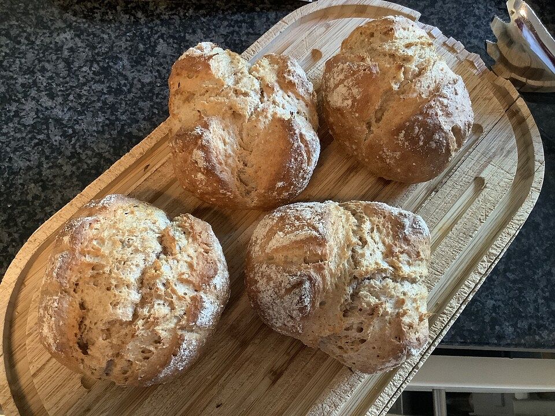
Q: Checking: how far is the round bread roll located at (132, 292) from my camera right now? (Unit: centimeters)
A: approximately 30.9 cm
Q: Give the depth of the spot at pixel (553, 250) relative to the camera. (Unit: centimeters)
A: approximately 41.1 cm
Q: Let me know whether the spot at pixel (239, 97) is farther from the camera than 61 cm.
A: no
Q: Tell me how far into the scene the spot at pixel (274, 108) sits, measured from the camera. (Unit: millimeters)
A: approximately 343 mm
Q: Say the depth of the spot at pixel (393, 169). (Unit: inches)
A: approximately 14.1 in
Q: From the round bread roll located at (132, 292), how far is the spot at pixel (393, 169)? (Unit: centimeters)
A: approximately 17.9 cm
